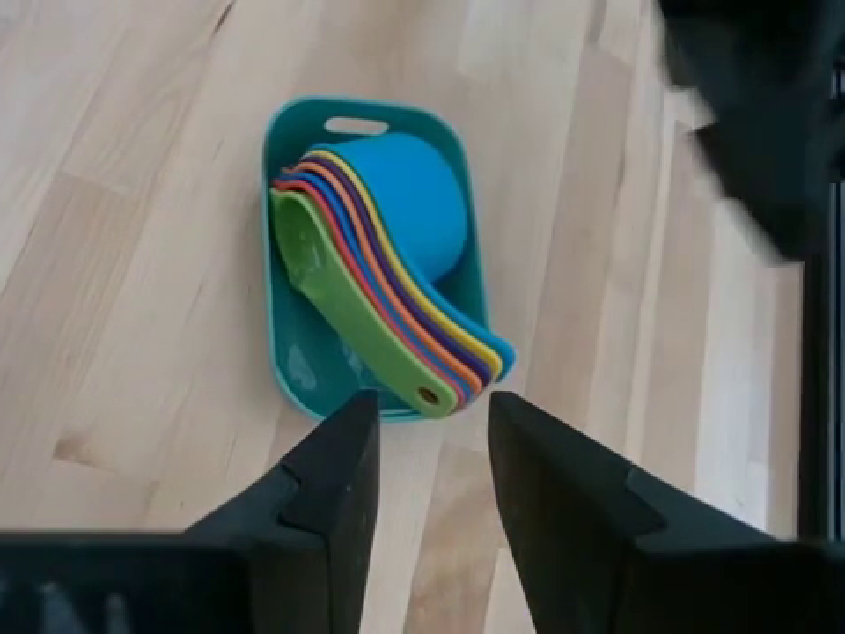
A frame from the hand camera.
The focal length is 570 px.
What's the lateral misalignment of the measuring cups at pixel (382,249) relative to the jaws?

1.1 cm left.

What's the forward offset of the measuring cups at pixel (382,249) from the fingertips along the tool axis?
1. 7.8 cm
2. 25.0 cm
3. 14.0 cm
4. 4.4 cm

3

